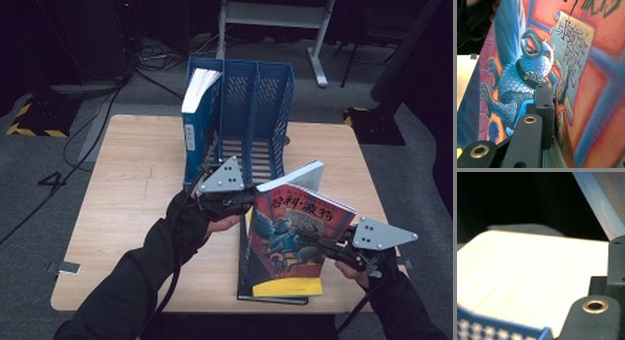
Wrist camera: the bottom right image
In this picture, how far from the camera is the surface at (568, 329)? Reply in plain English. That's 66 mm.
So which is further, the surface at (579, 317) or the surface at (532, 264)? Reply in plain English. My answer is the surface at (532, 264).
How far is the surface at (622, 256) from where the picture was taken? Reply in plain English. About 98 mm from the camera.
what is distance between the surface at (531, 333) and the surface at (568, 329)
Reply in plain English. It comes to 243 mm.
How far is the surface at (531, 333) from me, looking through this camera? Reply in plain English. 302 mm, roughly.
